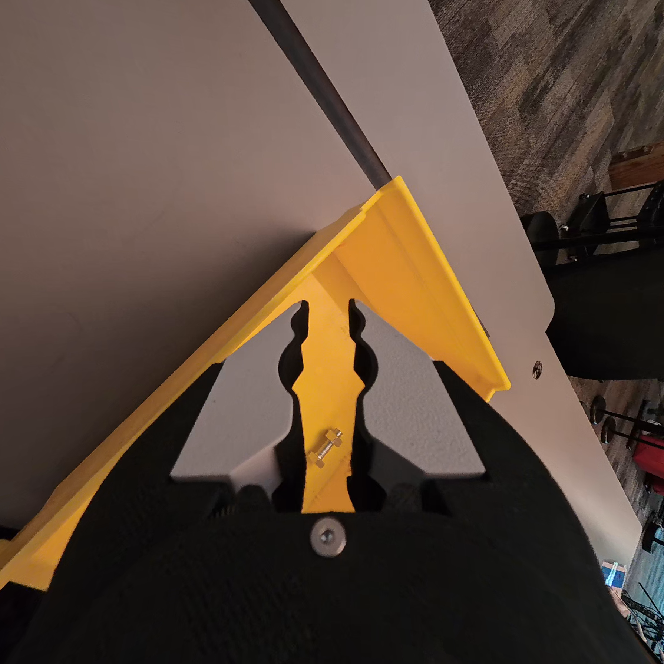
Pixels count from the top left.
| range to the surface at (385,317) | 308 mm |
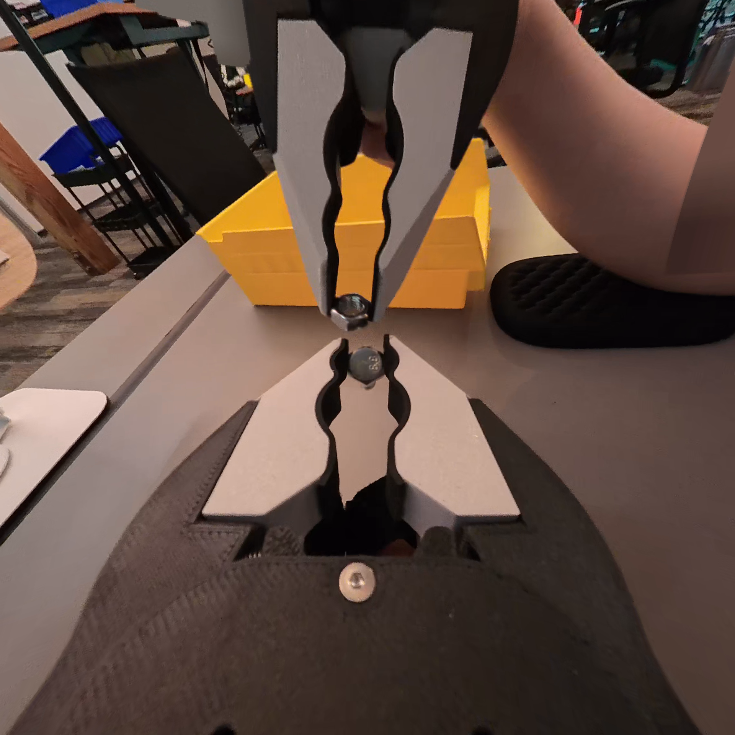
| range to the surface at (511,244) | 392 mm |
